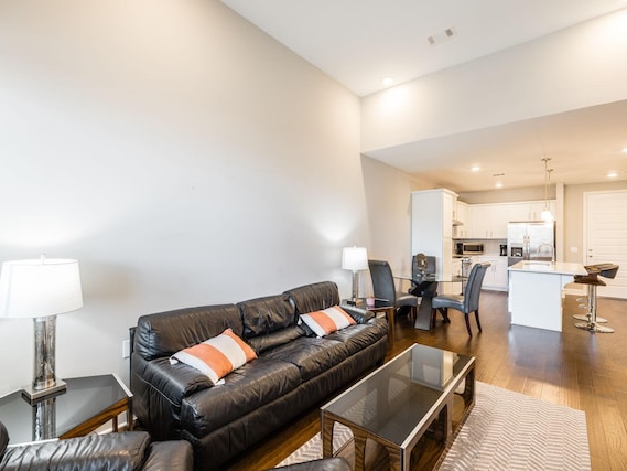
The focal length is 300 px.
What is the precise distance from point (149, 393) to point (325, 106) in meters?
3.82

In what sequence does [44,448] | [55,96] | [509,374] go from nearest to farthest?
[44,448]
[55,96]
[509,374]

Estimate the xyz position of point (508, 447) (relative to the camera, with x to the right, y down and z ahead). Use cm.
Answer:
(132, 143, 202)

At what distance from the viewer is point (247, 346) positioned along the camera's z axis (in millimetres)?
2492

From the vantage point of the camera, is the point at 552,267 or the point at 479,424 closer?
the point at 479,424

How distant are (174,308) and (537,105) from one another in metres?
4.28

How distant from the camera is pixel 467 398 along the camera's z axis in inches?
97.9

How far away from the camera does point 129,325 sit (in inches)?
93.0

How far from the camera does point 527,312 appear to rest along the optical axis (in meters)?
4.72

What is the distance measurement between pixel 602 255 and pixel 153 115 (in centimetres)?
912

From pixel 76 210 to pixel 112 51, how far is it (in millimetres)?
1214

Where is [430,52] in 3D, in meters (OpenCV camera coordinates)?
(1.44, -2.25, 3.69)

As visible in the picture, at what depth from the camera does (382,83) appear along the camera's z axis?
4445mm

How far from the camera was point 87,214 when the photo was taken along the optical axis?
2162mm

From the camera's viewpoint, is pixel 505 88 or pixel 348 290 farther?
pixel 348 290

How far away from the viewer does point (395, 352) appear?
3.73 metres

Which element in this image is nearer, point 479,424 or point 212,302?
point 479,424

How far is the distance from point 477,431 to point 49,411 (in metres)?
2.69

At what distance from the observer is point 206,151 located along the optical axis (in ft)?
9.40

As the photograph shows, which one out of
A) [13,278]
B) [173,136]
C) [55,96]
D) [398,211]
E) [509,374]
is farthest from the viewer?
[398,211]

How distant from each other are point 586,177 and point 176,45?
7897 millimetres

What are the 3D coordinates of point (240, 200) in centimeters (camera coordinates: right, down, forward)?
(-75, -36, 314)

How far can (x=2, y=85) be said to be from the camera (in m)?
1.85
